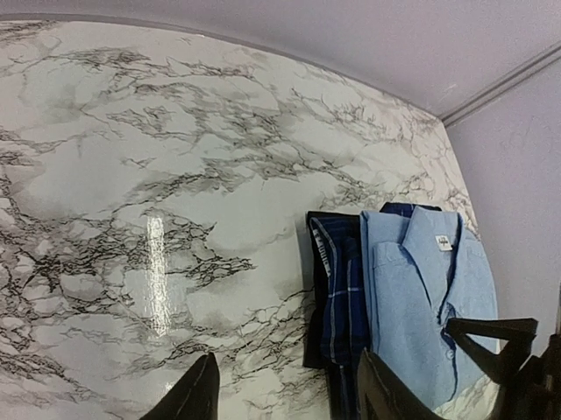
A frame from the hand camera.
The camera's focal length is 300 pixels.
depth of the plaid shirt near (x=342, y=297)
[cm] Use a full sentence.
The plaid shirt near (x=342, y=297) is at a depth of 27.2 cm.

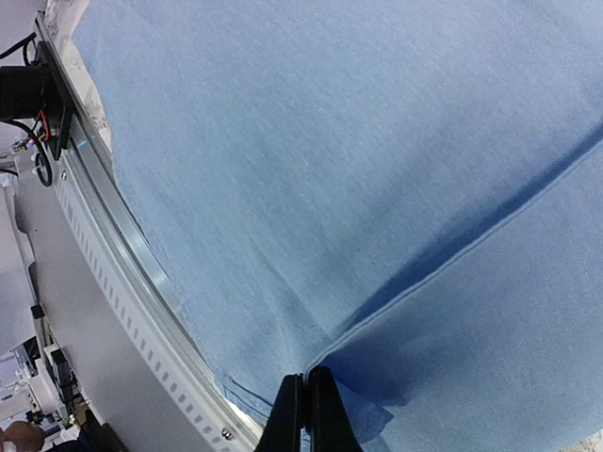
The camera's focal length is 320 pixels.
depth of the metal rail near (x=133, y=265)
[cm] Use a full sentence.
The metal rail near (x=133, y=265) is at a depth of 21.1 cm.

